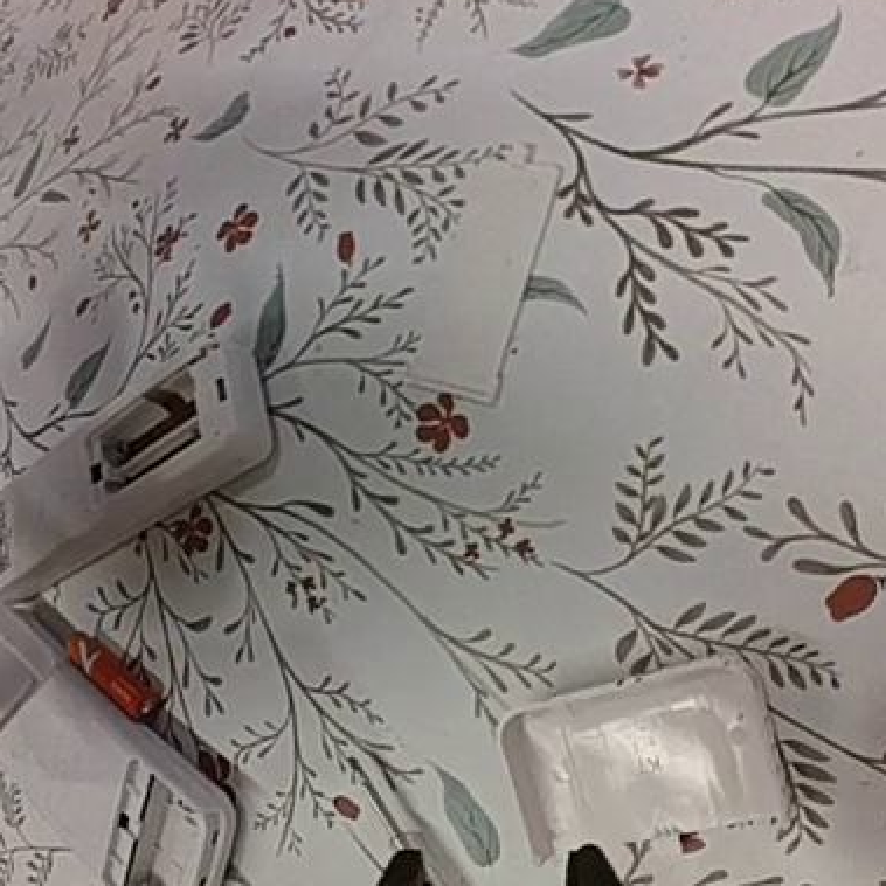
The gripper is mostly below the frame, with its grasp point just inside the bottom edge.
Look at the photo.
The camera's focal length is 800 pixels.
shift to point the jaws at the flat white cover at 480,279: Left: 0.002 metres, then up: 0.048 metres.
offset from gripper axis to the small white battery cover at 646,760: Right: 0.032 metres, then down: 0.034 metres.
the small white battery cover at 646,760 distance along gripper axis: 0.054 metres.
